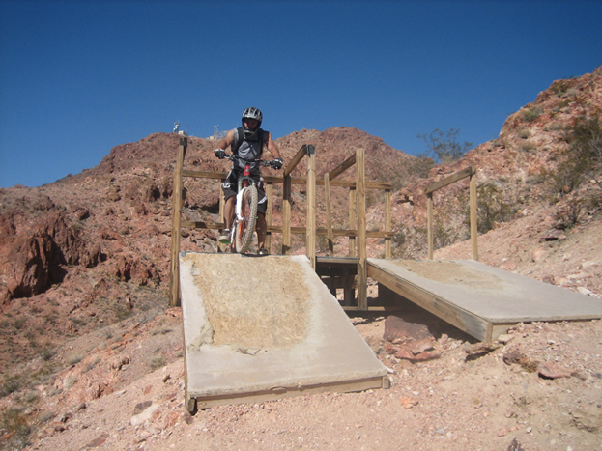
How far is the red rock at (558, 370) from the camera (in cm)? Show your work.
Opposite edges: (538, 365), (575, 372)
Actual size ~ 25.4 cm
Size in pixels = sqrt((575 - 538)**2 + (372 - 365)**2) = 38 px
Focal length ~ 430 px
Distance from the camera = focal length * actual size / size in pixels = 430 * 25.4 / 38 = 287.4 cm
